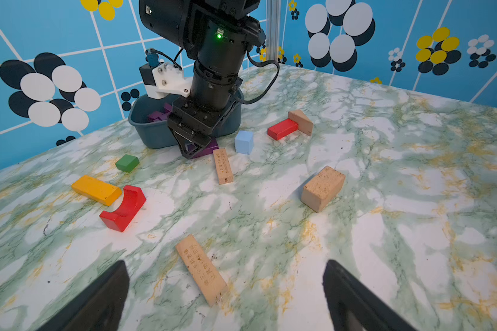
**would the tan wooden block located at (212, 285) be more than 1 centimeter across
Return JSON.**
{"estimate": true}

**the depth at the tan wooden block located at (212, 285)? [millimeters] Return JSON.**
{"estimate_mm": 212}

